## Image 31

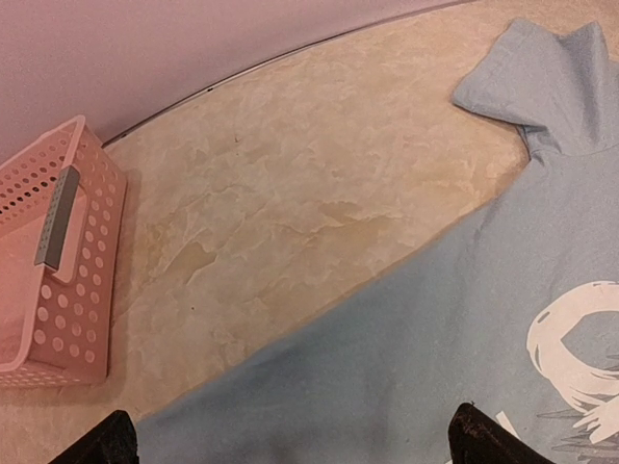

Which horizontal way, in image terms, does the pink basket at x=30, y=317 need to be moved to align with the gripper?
right
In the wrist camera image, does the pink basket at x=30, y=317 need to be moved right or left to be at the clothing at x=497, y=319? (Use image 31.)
right
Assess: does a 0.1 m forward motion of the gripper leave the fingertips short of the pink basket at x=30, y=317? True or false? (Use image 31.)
False.
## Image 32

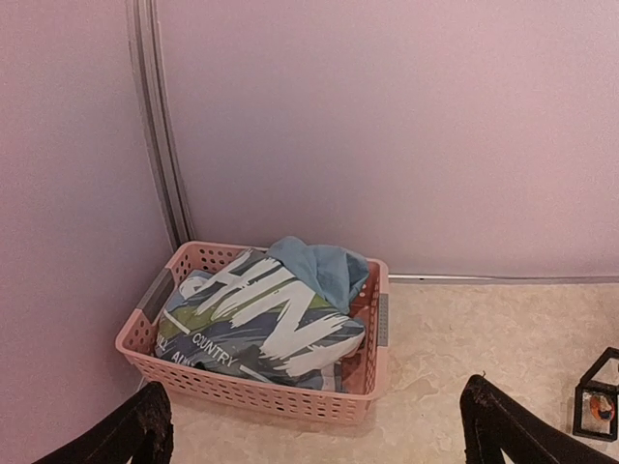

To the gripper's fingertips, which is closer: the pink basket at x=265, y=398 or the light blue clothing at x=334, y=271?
pink basket
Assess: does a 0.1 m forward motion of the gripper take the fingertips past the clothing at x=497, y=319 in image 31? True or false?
True.
